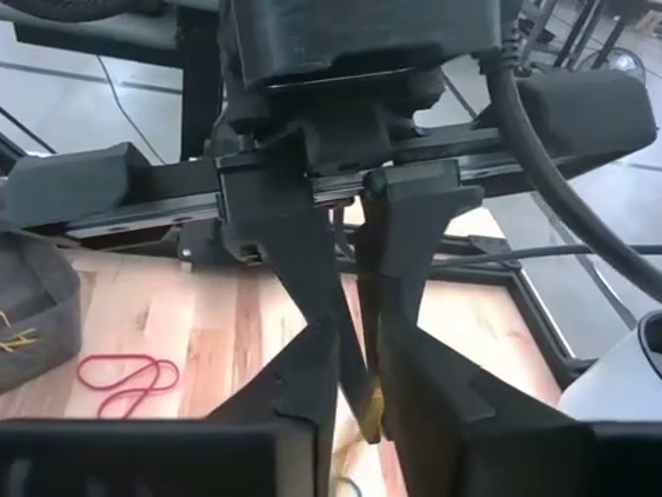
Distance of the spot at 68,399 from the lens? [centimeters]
Approximately 36.4 cm
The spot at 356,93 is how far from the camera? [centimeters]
Approximately 12.5 cm
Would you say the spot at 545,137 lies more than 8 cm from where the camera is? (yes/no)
Yes
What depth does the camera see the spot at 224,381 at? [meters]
Approximately 0.410 m
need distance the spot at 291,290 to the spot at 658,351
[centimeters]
Approximately 31.5 cm
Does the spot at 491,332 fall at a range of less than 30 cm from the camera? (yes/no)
No
